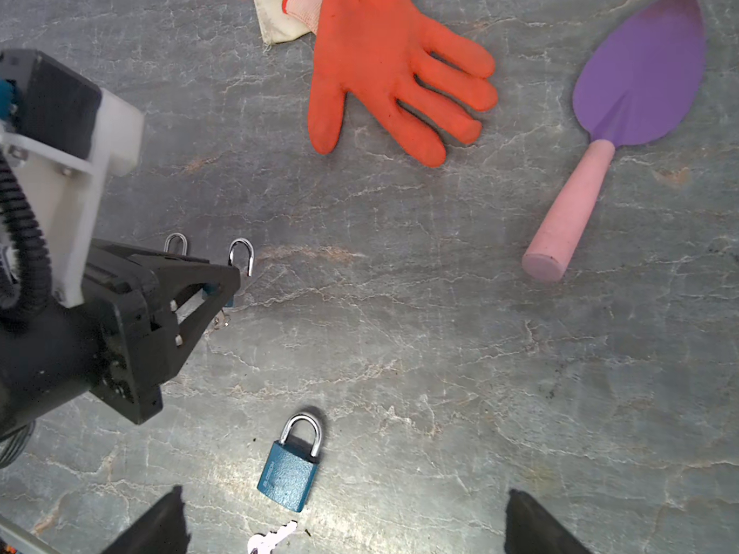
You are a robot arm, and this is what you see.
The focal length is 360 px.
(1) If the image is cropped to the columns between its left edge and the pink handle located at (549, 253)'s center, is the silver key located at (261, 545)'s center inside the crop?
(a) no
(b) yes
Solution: (b) yes
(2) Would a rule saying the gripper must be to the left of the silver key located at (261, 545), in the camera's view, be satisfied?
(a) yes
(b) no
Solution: (b) no
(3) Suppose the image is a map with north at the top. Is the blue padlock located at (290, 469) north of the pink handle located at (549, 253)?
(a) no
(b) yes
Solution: (a) no
